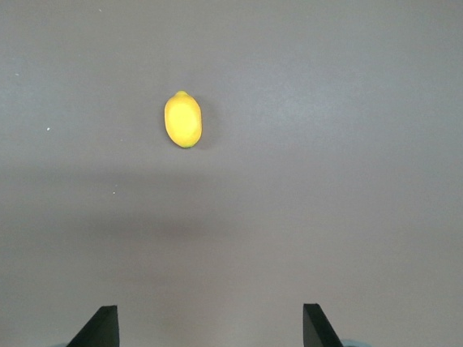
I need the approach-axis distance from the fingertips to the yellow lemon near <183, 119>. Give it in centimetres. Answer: 34.9 cm.
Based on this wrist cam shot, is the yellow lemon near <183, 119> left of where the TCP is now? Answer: Yes.
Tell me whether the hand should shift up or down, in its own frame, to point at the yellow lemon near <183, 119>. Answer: Up.
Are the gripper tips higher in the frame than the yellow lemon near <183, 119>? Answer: No.
